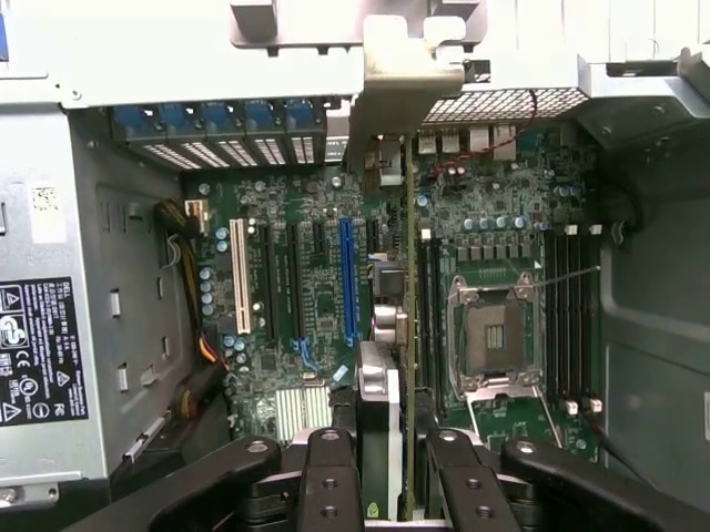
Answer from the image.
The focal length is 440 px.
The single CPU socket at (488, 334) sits 0.354 meters from the camera.
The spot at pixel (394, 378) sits 0.129 meters from the camera.
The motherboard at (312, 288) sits 0.342 meters from the camera.
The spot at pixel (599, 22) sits 0.363 meters from the camera.
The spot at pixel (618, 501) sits 0.081 meters from the camera.
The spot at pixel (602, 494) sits 0.083 meters from the camera.
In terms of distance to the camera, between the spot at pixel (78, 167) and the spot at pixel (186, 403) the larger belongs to the spot at pixel (186, 403).
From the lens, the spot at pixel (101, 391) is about 0.196 meters away.
